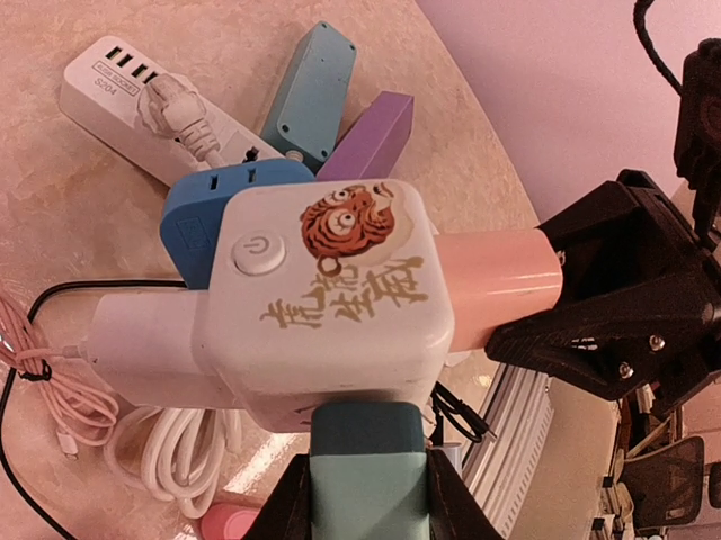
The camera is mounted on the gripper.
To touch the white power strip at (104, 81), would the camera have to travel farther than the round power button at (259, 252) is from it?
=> Yes.
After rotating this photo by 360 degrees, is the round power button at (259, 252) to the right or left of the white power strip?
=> Right.
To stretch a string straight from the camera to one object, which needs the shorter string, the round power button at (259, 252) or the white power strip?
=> The round power button.
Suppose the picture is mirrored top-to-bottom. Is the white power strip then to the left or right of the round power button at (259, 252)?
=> Left.
